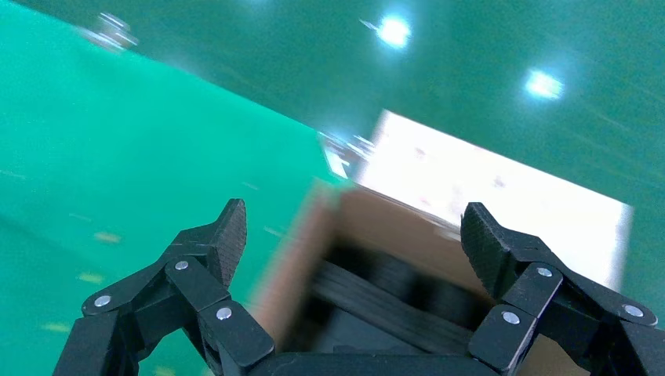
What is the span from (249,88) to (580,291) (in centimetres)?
45.8

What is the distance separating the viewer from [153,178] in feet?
1.448

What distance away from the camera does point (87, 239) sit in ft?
1.394

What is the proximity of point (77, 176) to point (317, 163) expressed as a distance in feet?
1.023

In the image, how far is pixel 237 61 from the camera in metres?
0.482

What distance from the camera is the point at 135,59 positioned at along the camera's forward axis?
0.469 metres

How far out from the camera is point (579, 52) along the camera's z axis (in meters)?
0.511

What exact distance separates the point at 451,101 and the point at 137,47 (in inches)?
17.76

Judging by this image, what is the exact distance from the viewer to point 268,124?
1.522ft

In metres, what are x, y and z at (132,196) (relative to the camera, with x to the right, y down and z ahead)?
(-0.259, 0.006, 0.436)

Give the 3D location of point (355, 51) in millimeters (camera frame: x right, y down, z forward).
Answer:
(30, -203, 493)

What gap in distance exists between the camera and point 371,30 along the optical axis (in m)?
0.500

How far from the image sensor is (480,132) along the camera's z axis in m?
0.482

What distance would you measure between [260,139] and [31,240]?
31.1 cm

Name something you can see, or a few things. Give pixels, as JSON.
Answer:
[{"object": "blurred carton", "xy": [376, 235]}]
